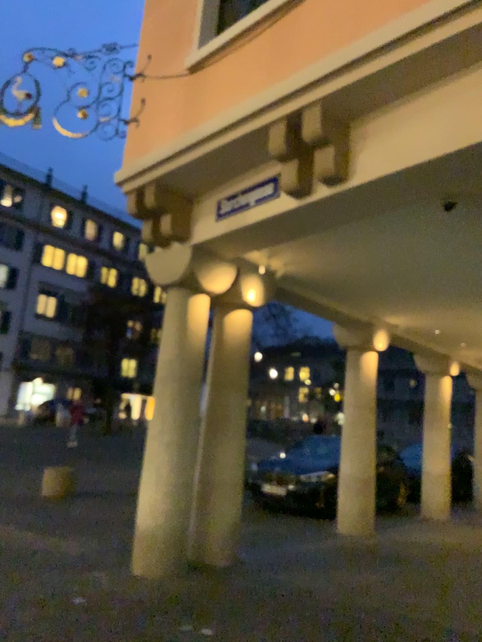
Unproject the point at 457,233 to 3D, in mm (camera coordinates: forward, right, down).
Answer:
(4484, 1790, -668)

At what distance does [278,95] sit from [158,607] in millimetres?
3735

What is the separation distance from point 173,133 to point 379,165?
211 centimetres

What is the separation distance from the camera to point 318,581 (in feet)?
15.7

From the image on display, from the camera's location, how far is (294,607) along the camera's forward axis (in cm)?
415

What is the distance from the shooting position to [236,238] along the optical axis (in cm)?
480

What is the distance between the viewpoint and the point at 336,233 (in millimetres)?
4523

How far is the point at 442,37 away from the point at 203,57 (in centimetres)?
242

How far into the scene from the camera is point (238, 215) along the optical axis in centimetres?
460

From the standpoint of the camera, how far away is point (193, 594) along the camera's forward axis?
4.34 metres

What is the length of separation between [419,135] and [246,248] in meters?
1.99

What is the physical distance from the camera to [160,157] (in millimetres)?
4812

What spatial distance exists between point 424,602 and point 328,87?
13.1ft

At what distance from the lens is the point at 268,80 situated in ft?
12.8

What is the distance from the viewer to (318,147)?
371 cm

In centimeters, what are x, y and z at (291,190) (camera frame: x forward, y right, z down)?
(396, 37, -90)

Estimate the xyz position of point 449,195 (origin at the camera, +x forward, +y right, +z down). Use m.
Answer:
(3.72, 1.44, -0.81)
